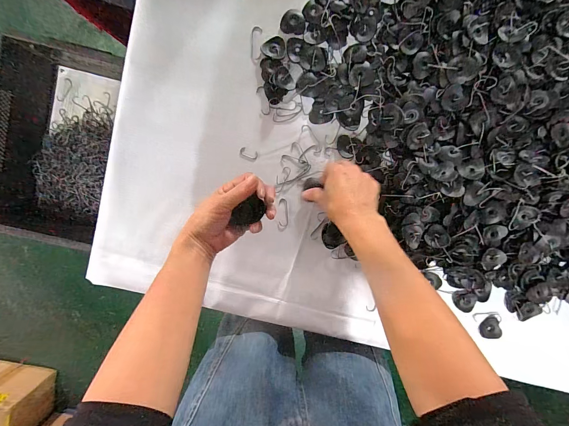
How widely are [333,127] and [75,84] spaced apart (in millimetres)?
533

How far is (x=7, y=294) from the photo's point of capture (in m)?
1.09

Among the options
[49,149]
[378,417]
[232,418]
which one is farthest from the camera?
[49,149]

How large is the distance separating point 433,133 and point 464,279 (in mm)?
233

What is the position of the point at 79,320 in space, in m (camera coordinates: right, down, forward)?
(-0.776, 0.407, 1.109)

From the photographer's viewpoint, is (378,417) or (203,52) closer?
(378,417)

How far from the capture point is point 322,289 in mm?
467

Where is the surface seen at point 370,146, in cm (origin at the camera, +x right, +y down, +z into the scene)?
(12.8, -9.9, 43.4)

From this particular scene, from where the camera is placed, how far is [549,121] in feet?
1.38

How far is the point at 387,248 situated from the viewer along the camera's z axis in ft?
1.02

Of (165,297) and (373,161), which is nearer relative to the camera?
(165,297)

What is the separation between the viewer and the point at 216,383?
0.39 m

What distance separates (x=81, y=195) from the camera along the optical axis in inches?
23.13

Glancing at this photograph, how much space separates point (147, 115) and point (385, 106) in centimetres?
34.1

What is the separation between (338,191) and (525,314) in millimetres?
388

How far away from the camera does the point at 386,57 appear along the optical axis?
1.354 ft

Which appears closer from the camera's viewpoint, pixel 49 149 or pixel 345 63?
pixel 345 63

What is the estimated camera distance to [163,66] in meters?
0.41

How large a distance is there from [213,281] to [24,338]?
1.12 meters

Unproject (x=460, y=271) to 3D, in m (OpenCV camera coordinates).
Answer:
(0.268, 0.089, 0.446)

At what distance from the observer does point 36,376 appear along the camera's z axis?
1.02 metres

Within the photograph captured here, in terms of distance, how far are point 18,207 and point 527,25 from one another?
0.87 meters

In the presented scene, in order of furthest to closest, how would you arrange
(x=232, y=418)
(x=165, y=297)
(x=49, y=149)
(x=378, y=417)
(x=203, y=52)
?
(x=49, y=149) → (x=203, y=52) → (x=378, y=417) → (x=232, y=418) → (x=165, y=297)
